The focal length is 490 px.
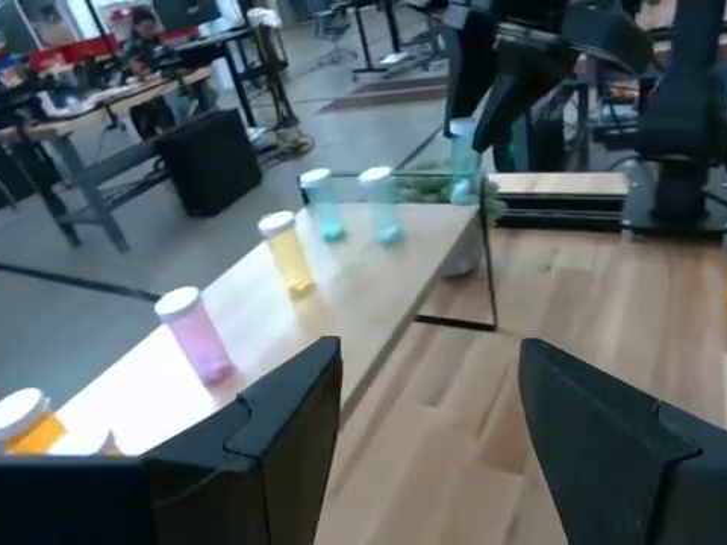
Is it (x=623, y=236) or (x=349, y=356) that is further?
(x=623, y=236)

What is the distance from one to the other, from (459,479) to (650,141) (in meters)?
0.433

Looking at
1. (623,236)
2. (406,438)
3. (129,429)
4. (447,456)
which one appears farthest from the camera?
(623,236)

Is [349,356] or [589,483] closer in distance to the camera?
[589,483]

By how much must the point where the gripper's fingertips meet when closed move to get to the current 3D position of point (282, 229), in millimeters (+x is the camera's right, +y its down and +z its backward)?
(-76, -52, -257)

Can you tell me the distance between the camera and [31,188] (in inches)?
173.10

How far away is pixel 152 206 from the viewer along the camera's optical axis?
12.977ft

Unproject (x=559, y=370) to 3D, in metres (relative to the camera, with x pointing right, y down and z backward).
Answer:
(0.035, 0.017, -0.085)

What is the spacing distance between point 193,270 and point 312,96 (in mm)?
3445

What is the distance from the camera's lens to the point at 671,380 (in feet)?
1.320

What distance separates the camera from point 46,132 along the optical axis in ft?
10.008

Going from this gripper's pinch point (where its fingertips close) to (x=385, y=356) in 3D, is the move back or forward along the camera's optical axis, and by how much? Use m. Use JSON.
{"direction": "forward", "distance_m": 0.204}

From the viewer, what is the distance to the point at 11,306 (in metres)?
2.983

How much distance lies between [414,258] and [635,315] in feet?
0.840

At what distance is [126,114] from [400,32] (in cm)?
370.0

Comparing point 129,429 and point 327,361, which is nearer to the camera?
point 327,361

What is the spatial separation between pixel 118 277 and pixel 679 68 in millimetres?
3043

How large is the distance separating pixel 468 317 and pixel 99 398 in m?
0.362

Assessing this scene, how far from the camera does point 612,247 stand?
0.586 meters

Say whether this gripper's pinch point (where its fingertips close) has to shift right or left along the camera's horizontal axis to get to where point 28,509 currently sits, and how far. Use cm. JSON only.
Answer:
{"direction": "left", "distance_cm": 4.1}

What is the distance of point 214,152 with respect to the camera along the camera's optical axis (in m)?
3.405

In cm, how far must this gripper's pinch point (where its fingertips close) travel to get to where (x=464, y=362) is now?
39.6

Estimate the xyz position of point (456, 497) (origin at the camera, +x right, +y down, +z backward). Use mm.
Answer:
(72, 173, -370)

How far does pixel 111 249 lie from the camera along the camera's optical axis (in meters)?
3.385

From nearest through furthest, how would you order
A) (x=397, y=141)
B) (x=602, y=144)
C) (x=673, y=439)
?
(x=673, y=439) → (x=602, y=144) → (x=397, y=141)

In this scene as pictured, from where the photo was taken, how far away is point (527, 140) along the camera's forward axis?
1.709 metres

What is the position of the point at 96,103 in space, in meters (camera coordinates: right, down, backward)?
(-1.717, -1.088, -3.263)
